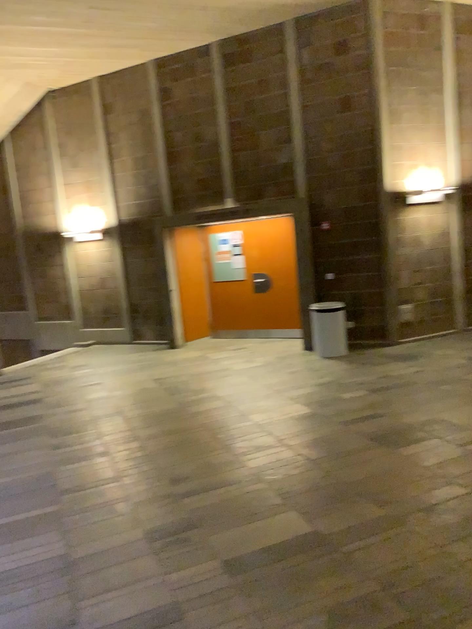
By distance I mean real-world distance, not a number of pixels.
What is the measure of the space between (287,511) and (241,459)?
0.89 metres

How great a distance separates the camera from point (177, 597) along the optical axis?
8.45ft

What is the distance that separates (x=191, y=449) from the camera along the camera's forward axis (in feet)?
14.4

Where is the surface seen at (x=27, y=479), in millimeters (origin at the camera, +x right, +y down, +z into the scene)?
(-1621, 1338, 4070)

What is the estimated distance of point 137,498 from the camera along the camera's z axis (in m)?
3.60

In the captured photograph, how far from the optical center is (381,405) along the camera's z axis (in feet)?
16.2

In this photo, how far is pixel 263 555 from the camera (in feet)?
9.27

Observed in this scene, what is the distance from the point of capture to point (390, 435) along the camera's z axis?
4266 millimetres

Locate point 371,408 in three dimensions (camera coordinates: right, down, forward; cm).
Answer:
(128, 95, 492)

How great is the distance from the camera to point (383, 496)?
10.9 feet

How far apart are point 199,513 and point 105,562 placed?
25.9 inches

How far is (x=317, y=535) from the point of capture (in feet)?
9.69

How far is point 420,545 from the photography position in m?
2.77

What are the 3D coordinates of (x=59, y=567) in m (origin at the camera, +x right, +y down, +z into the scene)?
(-0.98, 1.44, 2.90)
